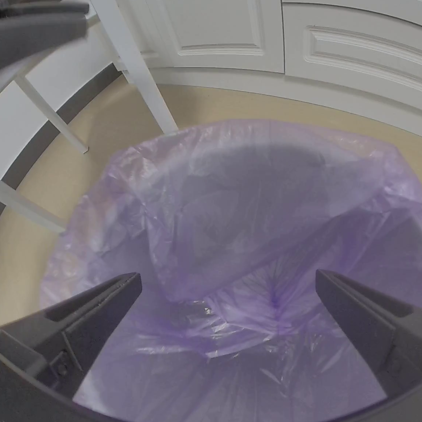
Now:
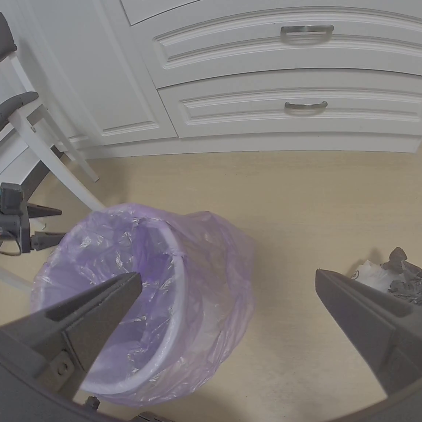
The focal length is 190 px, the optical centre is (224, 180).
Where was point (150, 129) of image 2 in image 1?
[250, 56]
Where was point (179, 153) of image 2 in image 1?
[275, 95]
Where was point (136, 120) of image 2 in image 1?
[234, 40]
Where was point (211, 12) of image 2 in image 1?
out of view
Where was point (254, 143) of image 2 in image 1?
[376, 109]
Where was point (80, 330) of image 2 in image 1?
on the gripper
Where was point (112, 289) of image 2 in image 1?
on the gripper
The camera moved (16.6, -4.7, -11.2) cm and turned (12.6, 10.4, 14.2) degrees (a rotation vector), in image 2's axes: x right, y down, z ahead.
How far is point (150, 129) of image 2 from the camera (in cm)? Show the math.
Same point in image 1: (250, 56)
Lens distortion: too large to triangulate
Estimated depth ~ 62.2 cm
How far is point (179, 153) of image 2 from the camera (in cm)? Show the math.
Same point in image 1: (275, 95)
Lens distortion: too large to triangulate
Estimated depth ~ 69.9 cm
